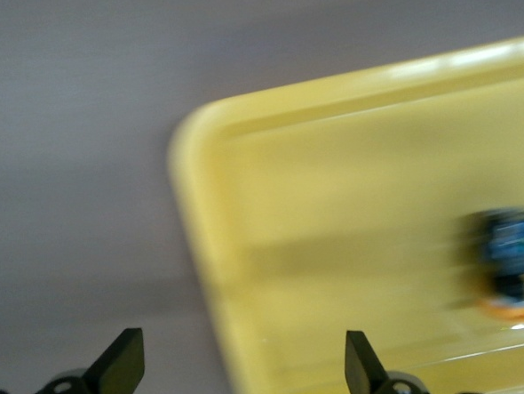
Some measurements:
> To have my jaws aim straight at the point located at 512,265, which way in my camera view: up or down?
up
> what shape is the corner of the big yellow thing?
it's rounded.
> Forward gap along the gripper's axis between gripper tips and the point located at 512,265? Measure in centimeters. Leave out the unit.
6.8
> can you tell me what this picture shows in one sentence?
a blurry view from a gripper of a yellow tray on a grey surface, with a dark object with some blue and orange on it at the right edge.
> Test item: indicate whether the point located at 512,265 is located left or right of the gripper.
right
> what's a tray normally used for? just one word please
holding
